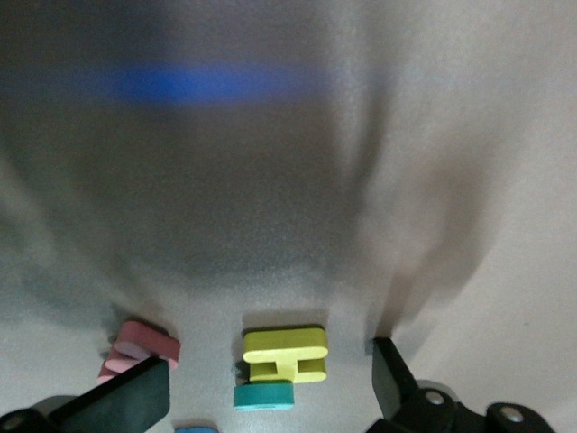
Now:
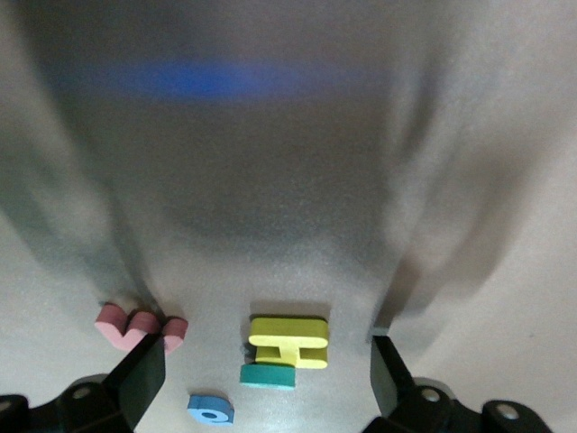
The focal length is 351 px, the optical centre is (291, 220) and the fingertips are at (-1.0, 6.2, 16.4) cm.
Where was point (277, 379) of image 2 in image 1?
[274, 398]
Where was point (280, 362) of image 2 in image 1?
[277, 378]
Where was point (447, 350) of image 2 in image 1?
[445, 348]
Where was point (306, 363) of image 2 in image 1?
[305, 376]
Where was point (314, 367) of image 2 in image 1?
[313, 380]
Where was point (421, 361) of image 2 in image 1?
[421, 361]
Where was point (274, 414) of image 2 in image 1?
out of view
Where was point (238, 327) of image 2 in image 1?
[229, 345]
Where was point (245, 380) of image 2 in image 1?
[239, 403]
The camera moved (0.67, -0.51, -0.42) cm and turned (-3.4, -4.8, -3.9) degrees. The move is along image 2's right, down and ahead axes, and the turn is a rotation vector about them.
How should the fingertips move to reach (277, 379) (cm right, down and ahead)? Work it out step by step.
Same point in image 1: (274, 398)
Lens distortion: small
Without the rotation = (274, 398) rotated by (3.4, 4.8, 3.9) degrees = (292, 372)
Shift in x = 292 - 277 = 15 px
Pixels from centre = 292 - 291 = 1 px
Depth = (focal length × move right - pixels from centre × move ahead) / shift = (351 × 0.67 - 1 × (-0.42)) / 15 = (235.17 - (-0.42)) / 15 = 235.59 / 15 = 15.7 cm
Right of the camera = (x - centre x) × depth / focal length = (277 - 291) × 15.7 / 351 = -0.6 cm
Down from the camera = (y - centre y) × depth / focal length = (379 - 220) × 15.7 / 351 = 7.1 cm
Offset = (right, down, depth) - fingertips = (-0.6, 7.1, 15.7) - (-1.0, 6.2, 16.4) = (0.4, 0.9, -0.7) cm
If I closed now, would that point be between the fingertips? yes
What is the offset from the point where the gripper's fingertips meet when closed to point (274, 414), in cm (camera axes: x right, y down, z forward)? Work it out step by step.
Same point in image 1: out of view, so can't triangulate
Estimated depth ≈ 22.8 cm
Right of the camera = (x - centre x) × depth / focal length = (274 - 291) × 22.8 / 351 = -1.1 cm
Down from the camera = (y - centre y) × depth / focal length = (414 - 220) × 22.8 / 351 = 12.6 cm
Offset = (right, down, depth) - fingertips = (-1.1, 12.6, 22.8) - (-1.0, 6.2, 16.4) = (-0.1, 6.4, 6.4) cm
If I closed now, would that point be between the fingertips? no
